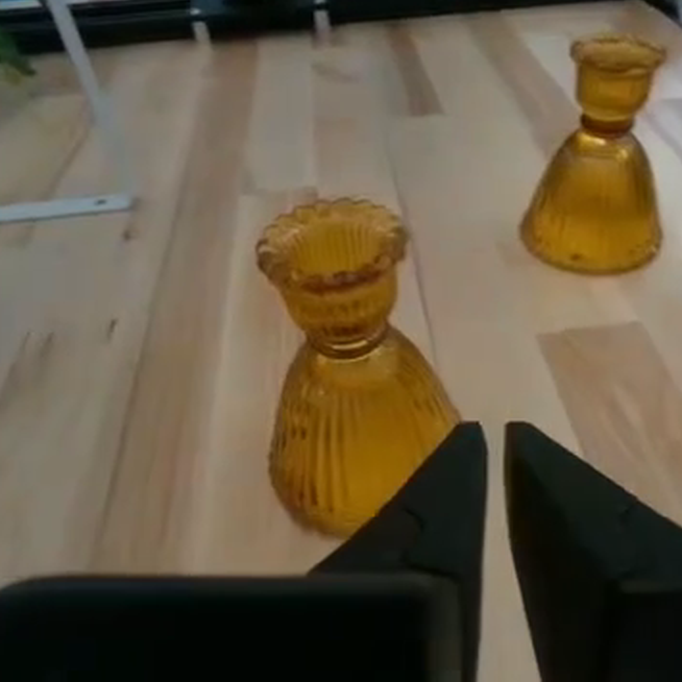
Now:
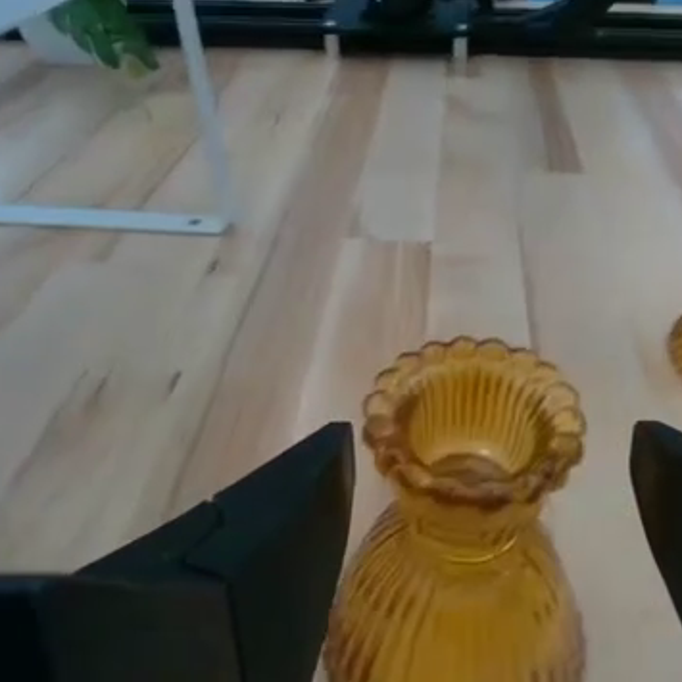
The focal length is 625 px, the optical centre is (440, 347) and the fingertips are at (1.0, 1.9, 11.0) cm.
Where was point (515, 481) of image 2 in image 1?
[365, 269]
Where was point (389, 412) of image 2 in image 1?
[275, 250]
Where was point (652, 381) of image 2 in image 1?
[509, 260]
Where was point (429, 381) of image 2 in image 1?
[303, 234]
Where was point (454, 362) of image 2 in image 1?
[318, 219]
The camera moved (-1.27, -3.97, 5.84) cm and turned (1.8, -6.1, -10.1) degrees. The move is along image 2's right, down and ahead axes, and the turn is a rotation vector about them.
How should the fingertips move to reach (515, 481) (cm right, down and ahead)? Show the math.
Match in image 1: (365, 269)
Lens distortion: small
Without the rotation = (365, 269) rotated by (-1.8, 6.1, 10.1) degrees = (445, 283)
Disparity in y = 283 − 481 = -198 px
Pixels from centre = 283 − 347 = -64 px
Depth = (focal length × move down − pixels from centre × move ahead) / disparity = (625 × (-3.97) − (-64) × 5.84) / (-198) = (-2481.25 − (-373.76)) / (-198) = -2107.49 / (-198) = 10.6 cm
Right of the camera = (x − centre x) × depth / focal length = (515 − 440) × 10.6 / 625 = 1.3 cm
Down from the camera = (y − centre y) × depth / focal length = (481 − 347) × 10.6 / 625 = 2.3 cm
Offset = (right, down, depth) − fingertips = (1.3, 2.3, 10.6) − (1.0, 1.9, 11.0) = (0.3, 0.4, -0.4) cm
Between the fingers? yes
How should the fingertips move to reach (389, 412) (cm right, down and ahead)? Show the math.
Match in image 1: (275, 250)
Lens distortion: small
Without the rotation = (275, 250) rotated by (-1.8, 6.1, 10.1) degrees = (362, 251)
Disparity in y = 251 − 412 = -161 px
Pixels from centre = 251 − 347 = -96 px
Depth = (focal length × move down − pixels from centre × move ahead) / disparity = (625 × (-3.97) − (-96) × 5.84) / (-161) = (-2481.25 − (-560.64)) / (-161) = -1920.61 / (-161) = 11.9 cm
Right of the camera = (x − centre x) × depth / focal length = (389 − 440) × 11.9 / 625 = -1.0 cm
Down from the camera = (y − centre y) × depth / focal length = (412 − 347) × 11.9 / 625 = 1.2 cm
Offset = (right, down, depth) − fingertips = (-1.0, 1.2, 11.9) − (1.0, 1.9, 11.0) = (-2.0, -0.7, 0.9) cm
Between the fingers? maybe
